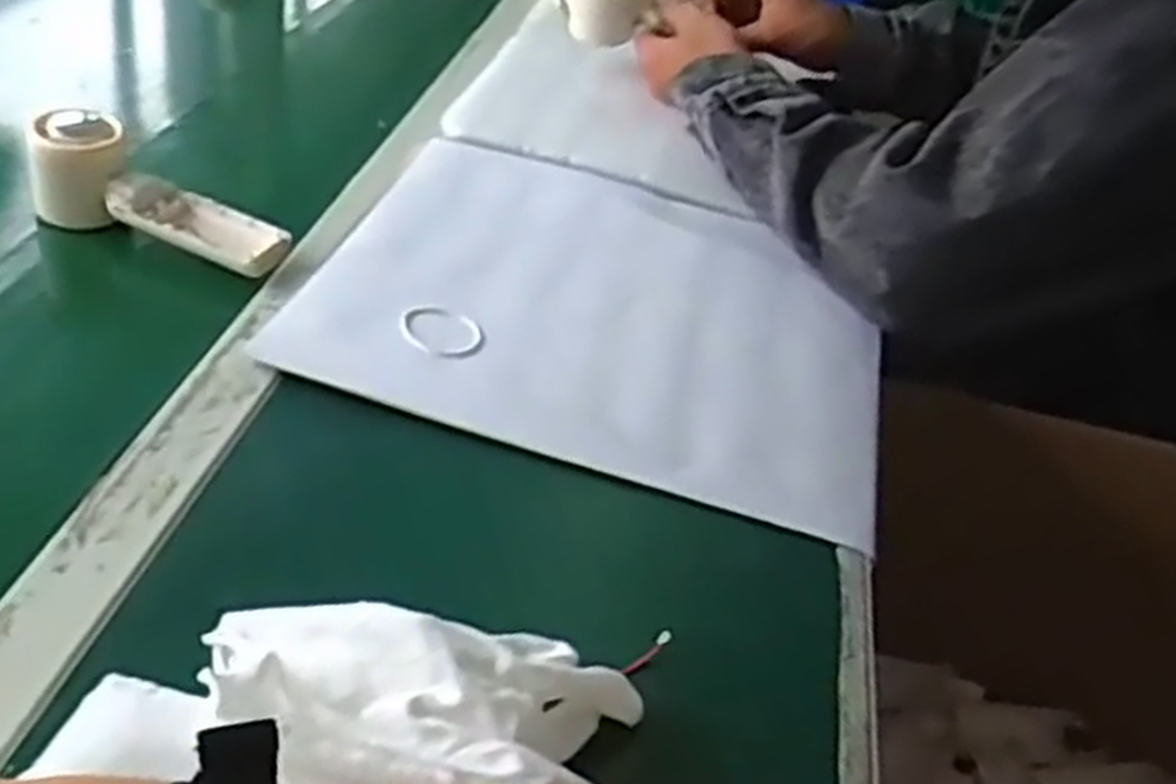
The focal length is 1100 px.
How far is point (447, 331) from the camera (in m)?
0.602
